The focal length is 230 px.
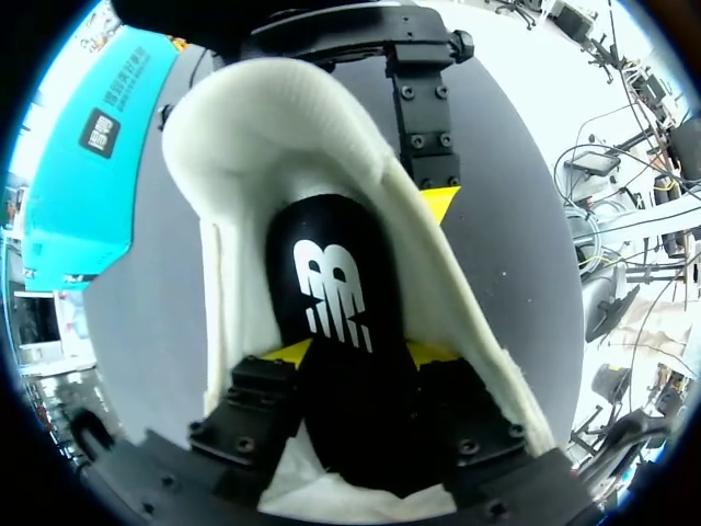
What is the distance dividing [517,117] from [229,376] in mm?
269

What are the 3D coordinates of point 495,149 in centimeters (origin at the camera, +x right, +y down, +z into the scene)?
(10.8, -8.3, 13.9)

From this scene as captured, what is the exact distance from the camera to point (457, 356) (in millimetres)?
81

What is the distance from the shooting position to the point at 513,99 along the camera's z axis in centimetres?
14.1

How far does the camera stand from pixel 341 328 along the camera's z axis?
0.350ft

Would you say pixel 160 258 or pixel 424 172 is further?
pixel 160 258

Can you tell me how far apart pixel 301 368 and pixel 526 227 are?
0.17 metres

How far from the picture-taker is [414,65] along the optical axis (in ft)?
0.21

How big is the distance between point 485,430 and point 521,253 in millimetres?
129

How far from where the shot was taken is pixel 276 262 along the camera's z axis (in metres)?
0.11

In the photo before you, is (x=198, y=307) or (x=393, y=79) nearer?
(x=393, y=79)

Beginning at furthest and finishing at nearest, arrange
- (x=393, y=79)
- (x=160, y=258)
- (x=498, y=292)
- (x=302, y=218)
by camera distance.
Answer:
(x=160, y=258) → (x=498, y=292) → (x=302, y=218) → (x=393, y=79)

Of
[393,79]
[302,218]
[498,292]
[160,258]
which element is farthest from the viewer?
[160,258]

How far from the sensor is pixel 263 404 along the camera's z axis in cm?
6.3

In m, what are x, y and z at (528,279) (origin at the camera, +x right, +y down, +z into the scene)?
(0.123, 0.016, 0.130)

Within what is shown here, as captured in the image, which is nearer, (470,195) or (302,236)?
(302,236)

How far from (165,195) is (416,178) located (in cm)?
22.2

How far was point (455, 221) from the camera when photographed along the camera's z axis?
0.451 feet

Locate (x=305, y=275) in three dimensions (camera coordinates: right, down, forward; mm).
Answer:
(-24, 8, 107)

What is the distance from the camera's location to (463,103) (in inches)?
5.65

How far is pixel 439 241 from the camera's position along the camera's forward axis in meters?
0.06

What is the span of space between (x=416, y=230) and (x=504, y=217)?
11.4 cm
